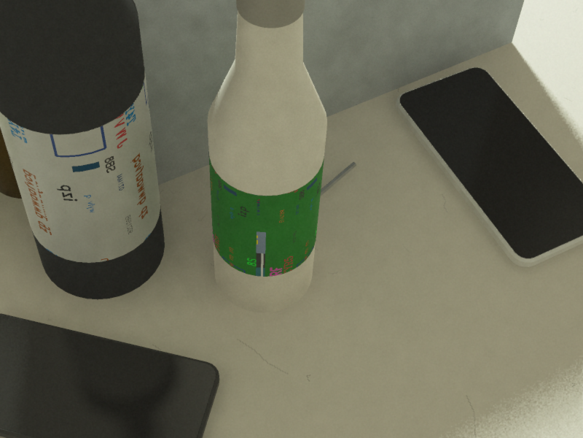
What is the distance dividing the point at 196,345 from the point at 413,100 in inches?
9.26

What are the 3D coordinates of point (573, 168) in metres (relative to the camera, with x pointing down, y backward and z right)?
(-0.034, -0.663, 0.189)

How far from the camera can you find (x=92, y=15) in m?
0.434

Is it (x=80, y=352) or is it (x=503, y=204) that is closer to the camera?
(x=80, y=352)

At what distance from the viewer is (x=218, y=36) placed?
567 millimetres

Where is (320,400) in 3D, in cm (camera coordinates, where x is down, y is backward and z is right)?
(10.2, -55.7, 1.6)

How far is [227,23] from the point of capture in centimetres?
56.3

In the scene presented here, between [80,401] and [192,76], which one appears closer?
[80,401]

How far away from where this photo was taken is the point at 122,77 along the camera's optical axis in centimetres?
46.1

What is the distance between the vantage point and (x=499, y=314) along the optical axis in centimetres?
59.5

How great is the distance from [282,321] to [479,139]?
0.191 m

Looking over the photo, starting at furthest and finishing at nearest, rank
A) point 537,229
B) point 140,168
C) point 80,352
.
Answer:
point 537,229 > point 80,352 > point 140,168

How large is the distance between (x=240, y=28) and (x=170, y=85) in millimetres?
149

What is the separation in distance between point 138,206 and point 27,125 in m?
0.091

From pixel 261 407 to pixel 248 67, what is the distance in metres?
0.203

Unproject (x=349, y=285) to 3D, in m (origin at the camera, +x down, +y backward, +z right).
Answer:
(0.040, -0.603, 0.035)

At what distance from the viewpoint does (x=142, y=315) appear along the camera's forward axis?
0.585 meters

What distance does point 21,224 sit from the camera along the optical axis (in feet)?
2.034

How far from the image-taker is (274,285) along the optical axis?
566 millimetres

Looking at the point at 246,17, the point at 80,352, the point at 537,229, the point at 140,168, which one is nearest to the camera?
the point at 246,17

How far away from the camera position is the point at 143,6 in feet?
1.710

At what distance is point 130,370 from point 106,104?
0.542 feet

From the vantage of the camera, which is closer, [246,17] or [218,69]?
[246,17]
